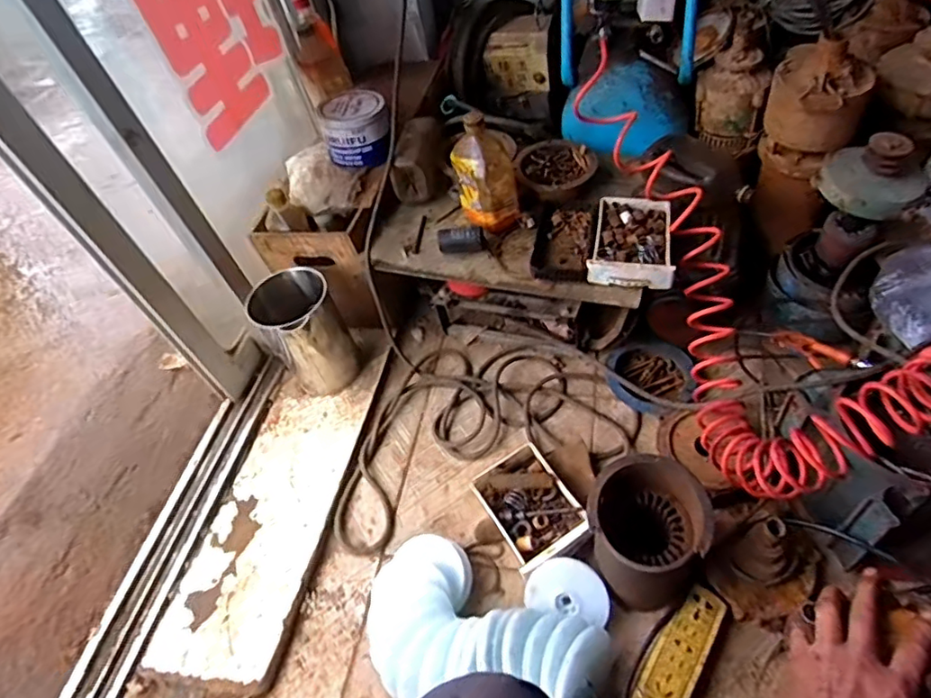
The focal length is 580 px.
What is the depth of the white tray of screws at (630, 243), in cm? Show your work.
Edge pixels: (630, 198), (630, 288)
True size ~ 14.4 cm
Size in the image = 288 - 198 = 90 px
Depth = focal length * true size / size in the image = 580 * 14.4 / 90 = 92.8 cm
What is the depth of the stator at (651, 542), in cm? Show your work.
Edge pixels: (651, 454), (651, 611)
True size ~ 20.1 cm
Size in the image = 611 - 454 = 157 px
Depth = focal length * true size / size in the image = 580 * 20.1 / 157 = 74.3 cm
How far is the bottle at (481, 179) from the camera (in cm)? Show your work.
Edge pixels: (480, 113), (489, 233)
True size ~ 19.8 cm
Size in the image = sqrt((489 - 480)**2 + (233 - 113)**2) = 120 px
Depth = focal length * true size / size in the image = 580 * 19.8 / 120 = 95.7 cm
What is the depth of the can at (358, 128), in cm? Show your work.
Edge pixels: (354, 88), (354, 169)
True size ~ 15.4 cm
Size in the image = 169 - 88 = 81 px
Depth = focal length * true size / size in the image = 580 * 15.4 / 81 = 110.3 cm
